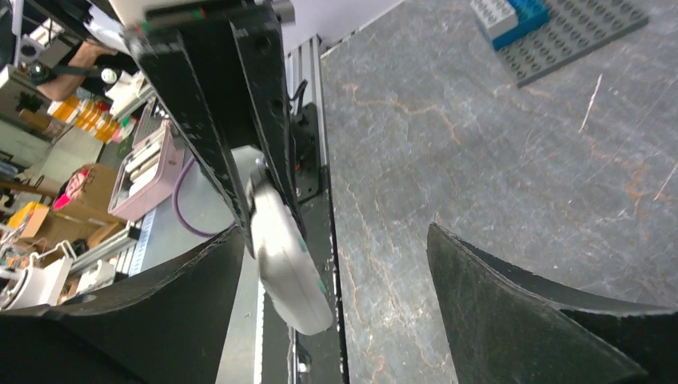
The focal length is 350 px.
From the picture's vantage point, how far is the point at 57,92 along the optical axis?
51.27 inches

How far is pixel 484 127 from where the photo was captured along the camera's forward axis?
0.40 m

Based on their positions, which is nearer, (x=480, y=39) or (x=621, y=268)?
(x=621, y=268)

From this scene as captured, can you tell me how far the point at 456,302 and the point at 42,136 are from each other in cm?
589.4

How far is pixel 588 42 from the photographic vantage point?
362mm

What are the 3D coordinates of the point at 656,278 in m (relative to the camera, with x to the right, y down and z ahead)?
(0.238, 0.064, 0.255)

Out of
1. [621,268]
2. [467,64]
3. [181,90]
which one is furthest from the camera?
[467,64]

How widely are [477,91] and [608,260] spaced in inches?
9.38

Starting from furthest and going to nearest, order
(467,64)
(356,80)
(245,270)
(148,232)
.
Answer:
1. (148,232)
2. (356,80)
3. (245,270)
4. (467,64)

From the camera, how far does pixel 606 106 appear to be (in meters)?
0.33

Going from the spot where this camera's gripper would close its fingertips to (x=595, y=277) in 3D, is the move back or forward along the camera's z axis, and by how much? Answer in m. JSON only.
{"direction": "forward", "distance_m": 0.127}

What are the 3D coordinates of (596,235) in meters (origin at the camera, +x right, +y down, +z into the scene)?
(0.218, 0.036, 0.289)

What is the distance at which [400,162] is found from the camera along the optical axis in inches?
17.53

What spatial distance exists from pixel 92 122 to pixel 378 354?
4.18m

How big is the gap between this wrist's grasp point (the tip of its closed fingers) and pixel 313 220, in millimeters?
337

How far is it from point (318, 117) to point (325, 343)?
361 mm

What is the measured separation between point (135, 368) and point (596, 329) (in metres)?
0.08

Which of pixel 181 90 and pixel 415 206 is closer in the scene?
pixel 181 90

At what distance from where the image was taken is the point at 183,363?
0.09 m

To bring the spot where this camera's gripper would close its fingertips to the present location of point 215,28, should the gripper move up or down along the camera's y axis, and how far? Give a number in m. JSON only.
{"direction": "up", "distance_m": 0.091}

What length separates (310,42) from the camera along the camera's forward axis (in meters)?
0.73

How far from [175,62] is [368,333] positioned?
31.4 centimetres

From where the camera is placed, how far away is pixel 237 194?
188 mm

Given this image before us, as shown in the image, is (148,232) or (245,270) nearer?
(245,270)

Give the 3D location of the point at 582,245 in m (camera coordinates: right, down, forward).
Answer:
(0.208, 0.045, 0.291)

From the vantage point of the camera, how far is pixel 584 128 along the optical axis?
1.095 feet

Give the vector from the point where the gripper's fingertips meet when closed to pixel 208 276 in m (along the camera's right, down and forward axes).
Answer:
(-0.039, 0.009, -0.041)
